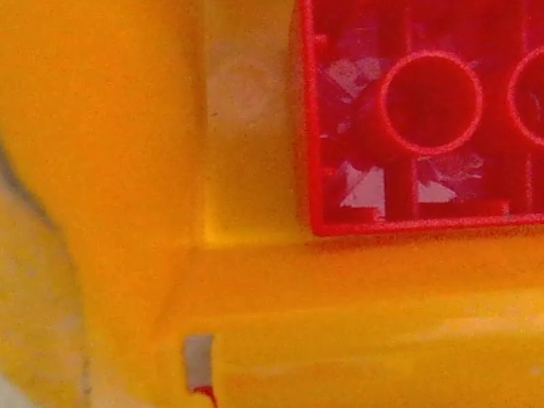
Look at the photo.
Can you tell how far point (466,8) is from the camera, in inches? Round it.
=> 3 in
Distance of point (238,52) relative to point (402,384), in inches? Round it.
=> 2 in
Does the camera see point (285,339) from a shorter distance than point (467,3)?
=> yes
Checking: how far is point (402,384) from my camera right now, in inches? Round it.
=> 2 in
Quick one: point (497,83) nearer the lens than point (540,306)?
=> no
